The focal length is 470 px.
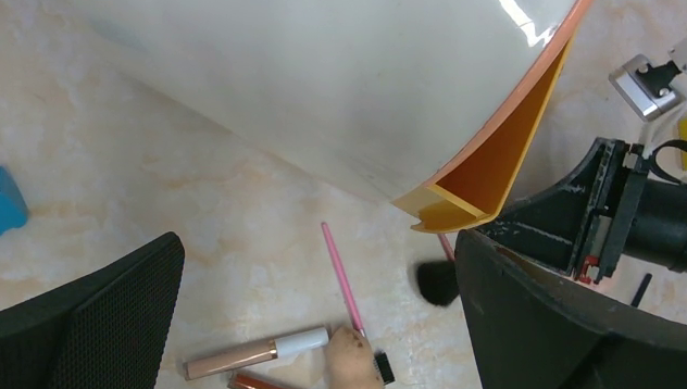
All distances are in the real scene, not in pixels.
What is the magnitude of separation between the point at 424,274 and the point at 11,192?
1.002 ft

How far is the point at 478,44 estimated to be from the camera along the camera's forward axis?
15.3cm

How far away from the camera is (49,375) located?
0.074 m

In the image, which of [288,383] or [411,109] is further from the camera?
[288,383]

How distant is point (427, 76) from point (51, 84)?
0.293m

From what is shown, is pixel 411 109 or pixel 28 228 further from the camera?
pixel 28 228

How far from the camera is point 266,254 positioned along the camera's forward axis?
355 mm

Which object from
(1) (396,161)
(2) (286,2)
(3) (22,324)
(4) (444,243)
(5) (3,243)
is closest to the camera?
(3) (22,324)

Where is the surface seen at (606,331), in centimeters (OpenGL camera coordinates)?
(4.0, -2.1, -7.5)

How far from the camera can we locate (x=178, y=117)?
34.7 centimetres

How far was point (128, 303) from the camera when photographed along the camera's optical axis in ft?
0.344

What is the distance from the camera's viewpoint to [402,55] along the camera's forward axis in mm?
158

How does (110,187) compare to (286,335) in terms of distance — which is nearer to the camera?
(110,187)

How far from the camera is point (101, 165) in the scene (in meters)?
0.329

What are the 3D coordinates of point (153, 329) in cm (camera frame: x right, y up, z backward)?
(-5.0, -3.5, -12.1)

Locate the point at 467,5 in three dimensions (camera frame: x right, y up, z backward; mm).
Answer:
(39, 59, -147)

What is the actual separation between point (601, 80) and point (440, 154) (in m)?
0.350

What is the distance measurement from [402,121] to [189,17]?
0.282 ft

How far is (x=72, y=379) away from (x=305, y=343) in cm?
27.4

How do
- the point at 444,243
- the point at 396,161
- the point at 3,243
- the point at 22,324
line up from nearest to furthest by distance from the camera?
the point at 22,324 → the point at 396,161 → the point at 3,243 → the point at 444,243

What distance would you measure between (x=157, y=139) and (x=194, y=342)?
151 millimetres

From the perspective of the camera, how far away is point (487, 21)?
0.488 feet

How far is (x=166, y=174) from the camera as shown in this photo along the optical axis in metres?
0.341
